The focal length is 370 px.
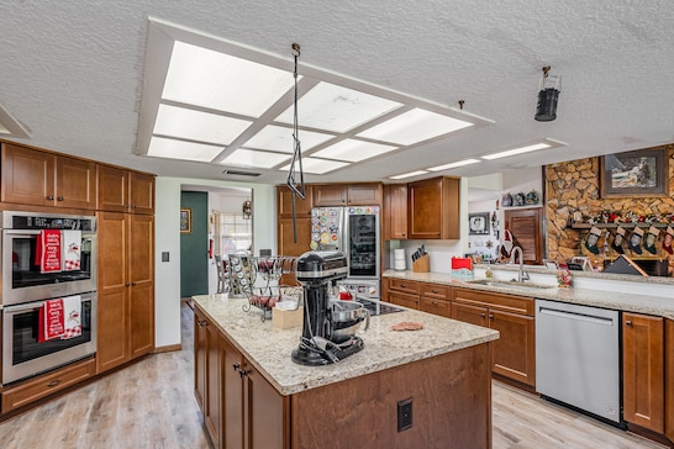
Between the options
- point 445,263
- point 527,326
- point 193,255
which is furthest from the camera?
point 193,255

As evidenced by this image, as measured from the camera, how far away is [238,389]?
173cm

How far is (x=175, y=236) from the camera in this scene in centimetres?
440

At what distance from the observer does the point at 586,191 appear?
238 inches

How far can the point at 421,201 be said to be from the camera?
4584 mm

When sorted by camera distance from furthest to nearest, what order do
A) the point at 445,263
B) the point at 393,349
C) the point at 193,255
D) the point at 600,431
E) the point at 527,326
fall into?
1. the point at 193,255
2. the point at 445,263
3. the point at 527,326
4. the point at 600,431
5. the point at 393,349

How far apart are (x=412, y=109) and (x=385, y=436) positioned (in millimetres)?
1565

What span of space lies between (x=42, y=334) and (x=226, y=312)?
1.73 meters

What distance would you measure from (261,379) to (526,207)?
659cm

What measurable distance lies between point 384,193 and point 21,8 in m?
3.98

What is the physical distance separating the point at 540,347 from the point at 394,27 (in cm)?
270

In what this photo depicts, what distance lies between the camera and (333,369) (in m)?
1.31

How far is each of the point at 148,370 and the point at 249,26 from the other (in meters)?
3.65

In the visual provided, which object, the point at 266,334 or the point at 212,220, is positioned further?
the point at 212,220

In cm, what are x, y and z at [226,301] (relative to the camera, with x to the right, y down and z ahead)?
(-76, 54, 265)

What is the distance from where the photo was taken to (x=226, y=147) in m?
2.86

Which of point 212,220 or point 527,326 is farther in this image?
point 212,220

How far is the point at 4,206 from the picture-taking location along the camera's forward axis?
9.11 feet

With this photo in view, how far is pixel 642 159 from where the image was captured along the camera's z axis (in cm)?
562

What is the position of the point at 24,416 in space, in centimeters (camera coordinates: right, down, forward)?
(-229, 141, 287)

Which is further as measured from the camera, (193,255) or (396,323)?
(193,255)

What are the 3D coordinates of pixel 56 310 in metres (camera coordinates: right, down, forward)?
(-2.18, 0.67, 3.05)

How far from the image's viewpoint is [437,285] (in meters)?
3.89
